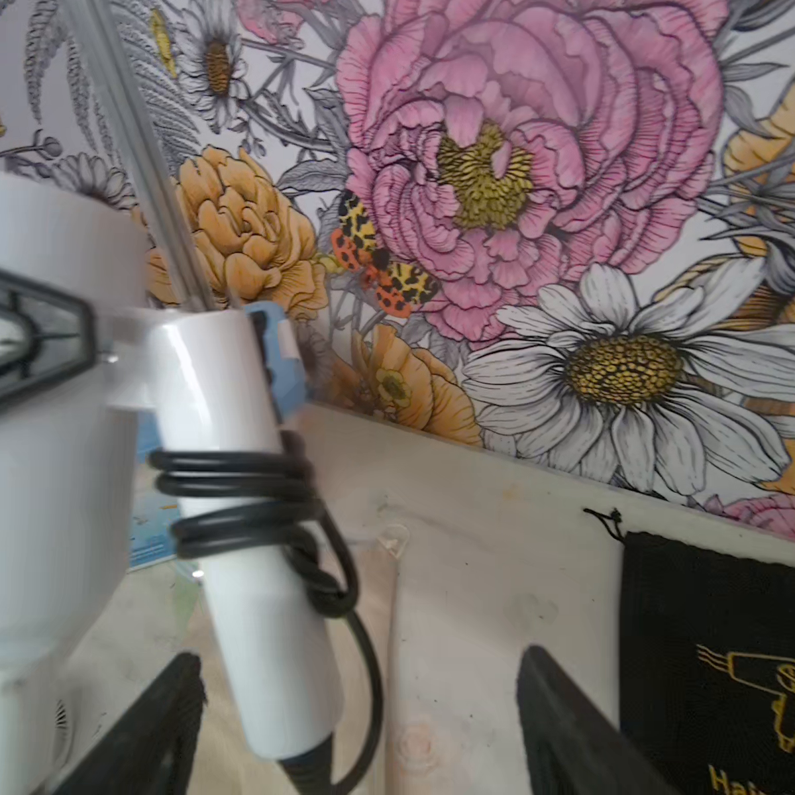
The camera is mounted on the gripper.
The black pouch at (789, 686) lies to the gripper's right.
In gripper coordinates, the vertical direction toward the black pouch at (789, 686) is down.
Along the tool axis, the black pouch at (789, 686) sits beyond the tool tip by 150 millimetres.
